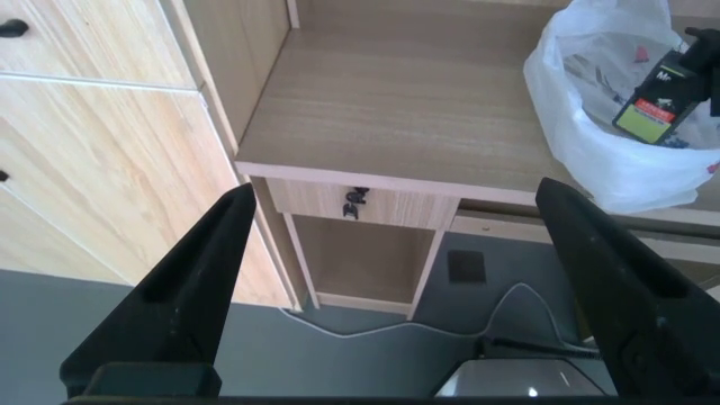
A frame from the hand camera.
Operator: Tell me how far into the scene the small black drawer latch at (356, 203) sits, measured from the camera.
1. 42.6 in
2. 21.2 in
3. 10.5 in
4. 85.5 in
Robot: 2.
Operator: I wonder if the spot at pixel (279, 95) is further away from the camera than the spot at pixel (158, 251).
1. Yes
2. No
Robot: 2.
Operator: Quick check: how far is the spot at pixel (543, 266) from the spot at pixel (519, 61)?
1. 7.4 in
2. 30.4 in
3. 11.9 in
4. 19.0 in
Robot: 2.
Operator: I'd like the distance from the camera to the spot at pixel (446, 253).
1. 100.5 in
2. 47.7 in
Robot: 2.
Operator: Please give distance of the small black drawer latch at (356, 203) from the spot at pixel (446, 253).
1. 29.5 in
2. 55.1 in
Robot: 1.
Operator: What's the depth to the spot at pixel (519, 61)?
1. 24.9 in
2. 48.1 in
Robot: 1.
Operator: Determine whether the spot at pixel (336, 108) is positioned farther from the camera than the spot at pixel (543, 266).
1. Yes
2. No
Robot: 2.
